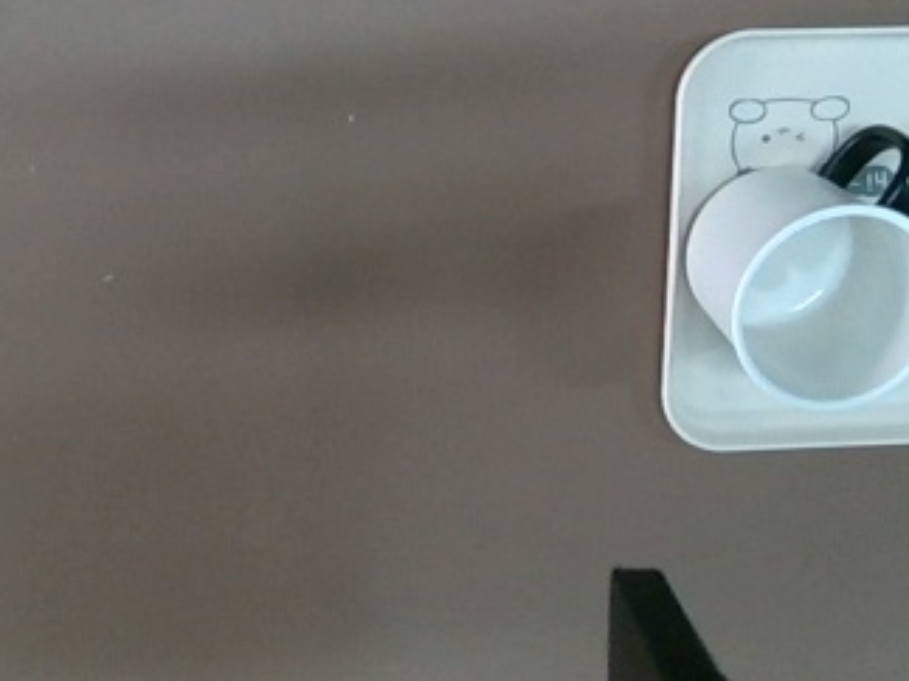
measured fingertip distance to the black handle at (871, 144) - 44.7 centimetres.
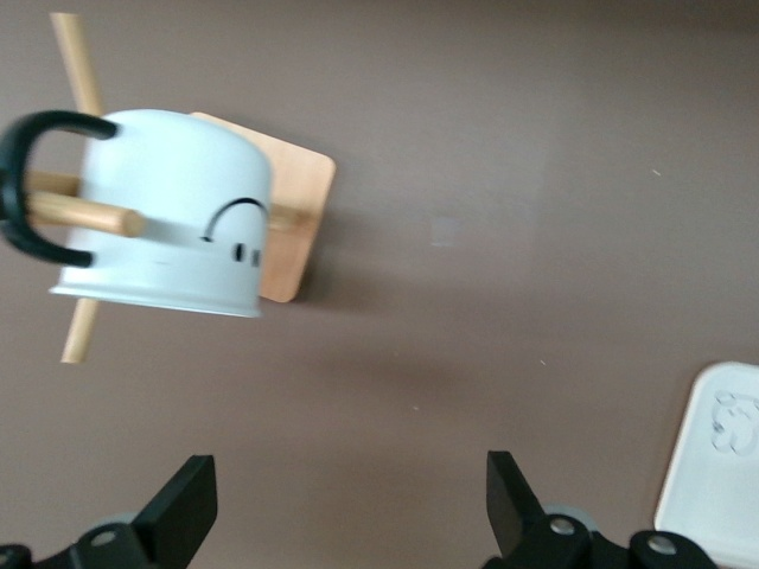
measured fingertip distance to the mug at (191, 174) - 14.0 centimetres.
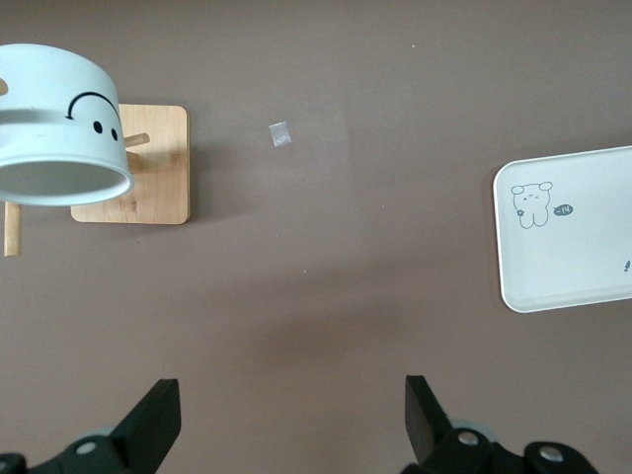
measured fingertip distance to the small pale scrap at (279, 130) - 42.2 centimetres.
